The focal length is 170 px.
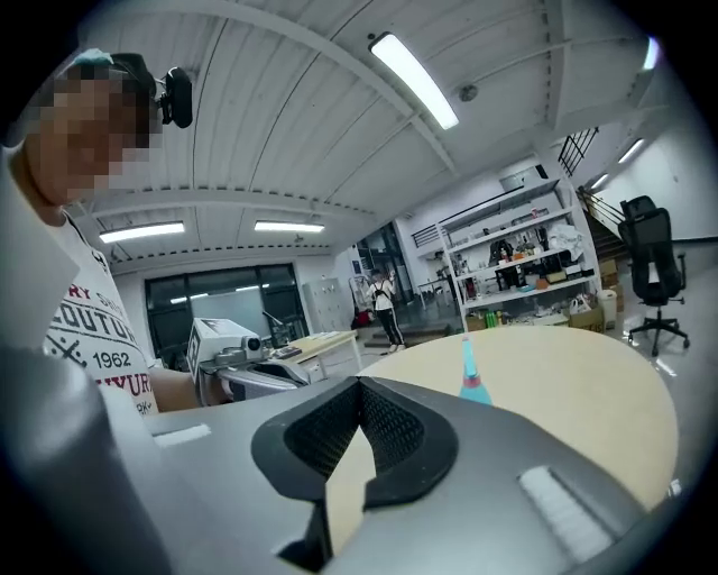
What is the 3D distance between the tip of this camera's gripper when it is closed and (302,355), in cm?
150.2

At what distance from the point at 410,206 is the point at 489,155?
1.68m

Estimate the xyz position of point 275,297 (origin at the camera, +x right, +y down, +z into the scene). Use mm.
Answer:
(-2066, 139, 3935)

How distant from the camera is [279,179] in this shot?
1.85m

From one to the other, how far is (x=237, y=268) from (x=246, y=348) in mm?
4289

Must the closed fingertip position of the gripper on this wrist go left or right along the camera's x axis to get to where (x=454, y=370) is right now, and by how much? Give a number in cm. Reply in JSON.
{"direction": "right", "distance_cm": 35.9}

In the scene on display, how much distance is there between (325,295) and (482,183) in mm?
7380

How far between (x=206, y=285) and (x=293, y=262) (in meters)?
2.10

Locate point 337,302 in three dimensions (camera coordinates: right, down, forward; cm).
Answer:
(-55.4, 28.4, 422.2)

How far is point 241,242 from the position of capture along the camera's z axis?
298.9cm

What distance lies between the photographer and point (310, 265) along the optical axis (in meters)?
4.34

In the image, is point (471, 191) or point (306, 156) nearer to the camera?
point (306, 156)

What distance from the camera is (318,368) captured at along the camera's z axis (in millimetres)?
2985

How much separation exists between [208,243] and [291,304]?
235.5 centimetres

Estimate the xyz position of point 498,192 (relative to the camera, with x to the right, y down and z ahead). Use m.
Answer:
(5.456, -3.869, 4.964)

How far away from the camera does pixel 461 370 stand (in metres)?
0.53

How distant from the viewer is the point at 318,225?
106.45 inches

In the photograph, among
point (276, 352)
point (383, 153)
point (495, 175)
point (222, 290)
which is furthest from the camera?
point (495, 175)

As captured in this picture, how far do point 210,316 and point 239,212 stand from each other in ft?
7.51

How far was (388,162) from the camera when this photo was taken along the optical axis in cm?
206.1

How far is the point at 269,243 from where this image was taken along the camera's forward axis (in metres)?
3.48

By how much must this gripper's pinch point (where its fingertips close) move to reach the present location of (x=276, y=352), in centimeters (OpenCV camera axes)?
(-73.3, 49.0, 127.9)

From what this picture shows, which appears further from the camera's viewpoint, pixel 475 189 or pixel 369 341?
pixel 475 189

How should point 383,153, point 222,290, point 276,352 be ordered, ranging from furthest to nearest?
point 222,290 → point 383,153 → point 276,352

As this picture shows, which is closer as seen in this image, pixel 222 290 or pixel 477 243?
pixel 477 243

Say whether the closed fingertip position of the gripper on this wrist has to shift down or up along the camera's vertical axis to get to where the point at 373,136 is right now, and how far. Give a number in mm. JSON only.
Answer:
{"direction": "up", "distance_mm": 1859}

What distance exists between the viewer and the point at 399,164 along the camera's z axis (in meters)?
2.15
